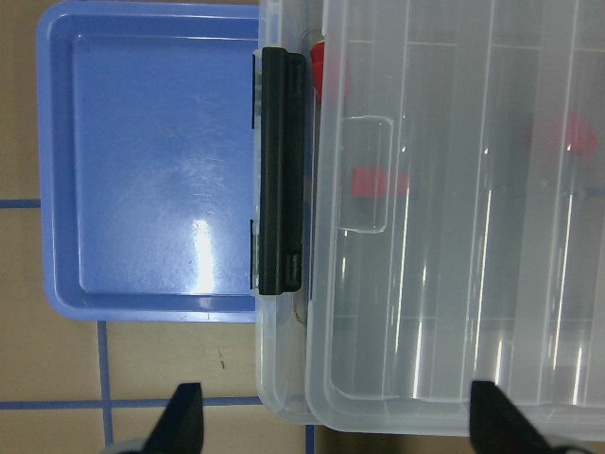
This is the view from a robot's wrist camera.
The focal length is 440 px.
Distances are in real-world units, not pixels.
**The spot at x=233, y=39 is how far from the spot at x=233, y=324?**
31.7 centimeters

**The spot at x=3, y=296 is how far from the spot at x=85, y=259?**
10.6 centimeters

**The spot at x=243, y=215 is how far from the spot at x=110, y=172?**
15.4 centimeters

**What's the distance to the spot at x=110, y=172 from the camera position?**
48.3 centimeters

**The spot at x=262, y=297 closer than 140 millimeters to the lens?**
no

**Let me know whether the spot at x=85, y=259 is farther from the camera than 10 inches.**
yes

